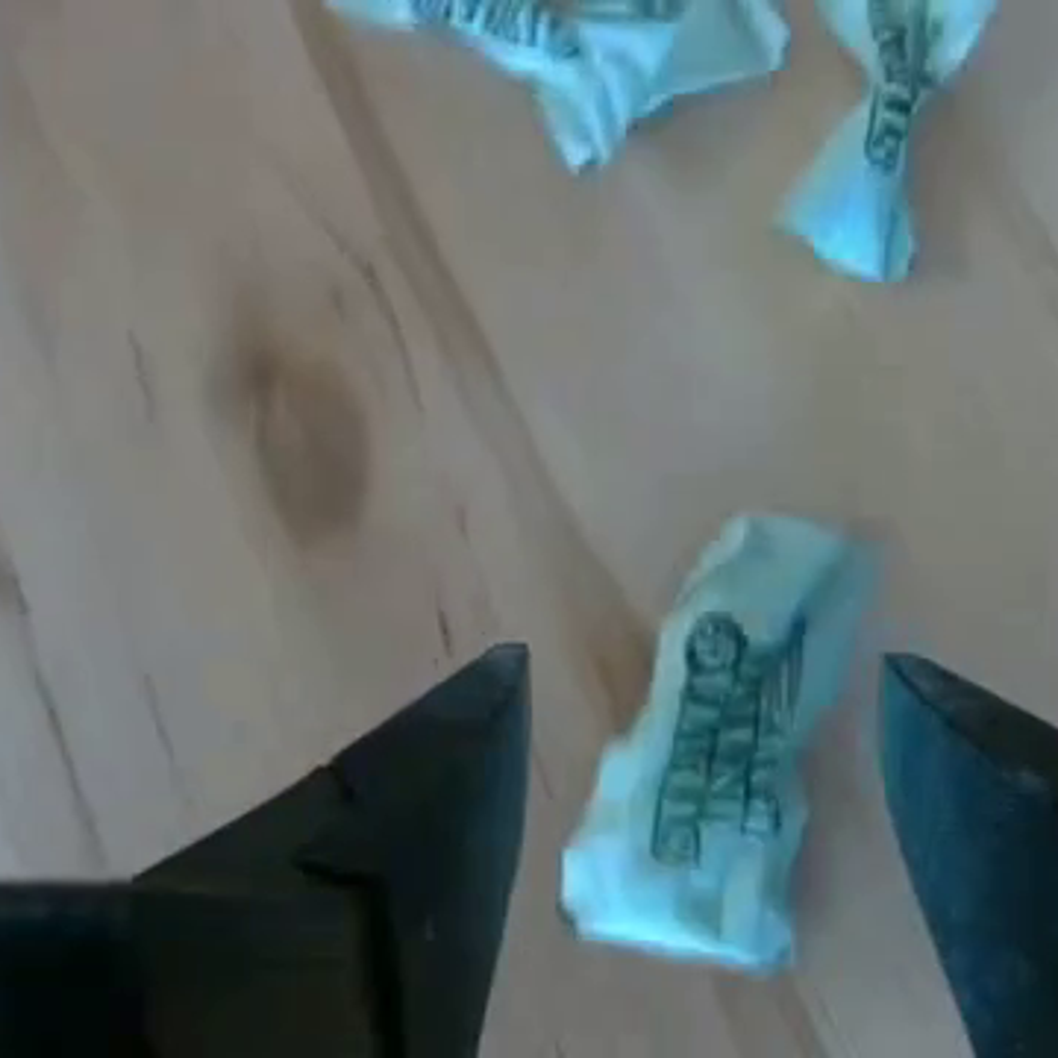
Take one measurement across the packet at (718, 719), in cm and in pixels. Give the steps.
True span ~ 6.1 cm
Endpoints: (665, 954), (764, 519)
Apparent span = sqrt((764 - 665)**2 + (954 - 519)**2) = 446 px
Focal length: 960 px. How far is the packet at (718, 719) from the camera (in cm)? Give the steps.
Depth = focal length * true span / apparent span = 960 * 6.1 / 446 = 13.1 cm
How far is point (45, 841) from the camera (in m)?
0.133
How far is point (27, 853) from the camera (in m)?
0.133
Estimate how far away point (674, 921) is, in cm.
12.6
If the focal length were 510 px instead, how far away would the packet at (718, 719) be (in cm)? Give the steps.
Depth = focal length * true span / apparent span = 510 * 6.1 / 446 = 7.0 cm
